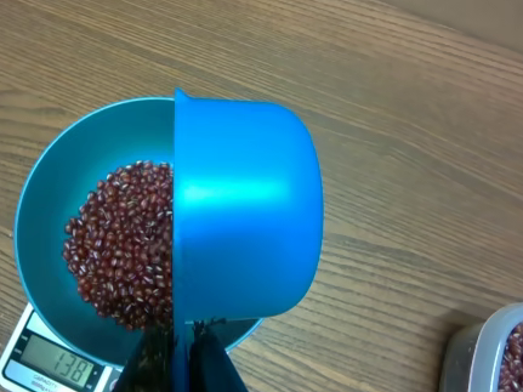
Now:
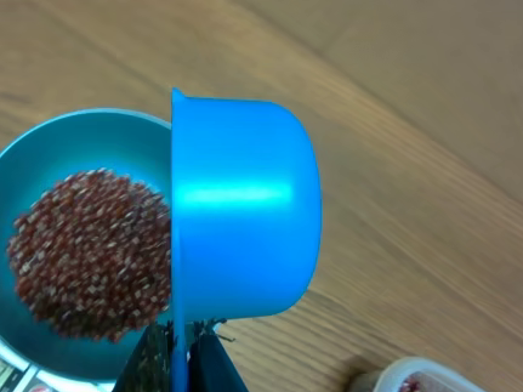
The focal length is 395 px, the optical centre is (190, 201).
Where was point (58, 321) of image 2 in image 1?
[122, 314]
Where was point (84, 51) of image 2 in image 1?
[107, 49]
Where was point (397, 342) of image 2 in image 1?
[501, 289]
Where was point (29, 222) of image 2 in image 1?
[80, 224]
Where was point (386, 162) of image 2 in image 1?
[455, 89]
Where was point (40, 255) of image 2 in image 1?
[95, 254]
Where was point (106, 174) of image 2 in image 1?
[145, 164]
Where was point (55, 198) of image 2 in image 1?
[100, 197]
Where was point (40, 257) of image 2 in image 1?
[95, 256]
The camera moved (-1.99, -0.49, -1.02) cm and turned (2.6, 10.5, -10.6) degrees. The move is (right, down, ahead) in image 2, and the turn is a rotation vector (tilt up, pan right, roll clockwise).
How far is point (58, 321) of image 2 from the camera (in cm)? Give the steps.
Same point in image 1: (122, 314)
Lens distortion: small
Without the rotation = (122, 314) rotated by (-2.6, -10.5, 10.6) degrees = (20, 318)
Shift in x = 20 - 58 = -38 px
Pixels from centre = 20 - 190 = -170 px
Depth = (focal length × move right - pixels from centre × move ahead) / shift = (395 × (-1.99) - (-170) × (-1.02)) / (-38) = (-786.05 - 173.4) / (-38) = -959.45 / (-38) = 25.2 cm
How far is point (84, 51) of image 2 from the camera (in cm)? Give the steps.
Same point in image 1: (107, 49)
Lens distortion: small
Without the rotation = (107, 49) rotated by (-2.6, -10.5, 10.6) degrees = (60, 42)
Shift in x = 60 - 84 = -24 px
Pixels from centre = 60 - 190 = -130 px
Depth = (focal length × move right - pixels from centre × move ahead) / shift = (395 × (-1.99) - (-130) × (-1.02)) / (-24) = (-786.05 - 132.6) / (-24) = -918.65 / (-24) = 38.3 cm
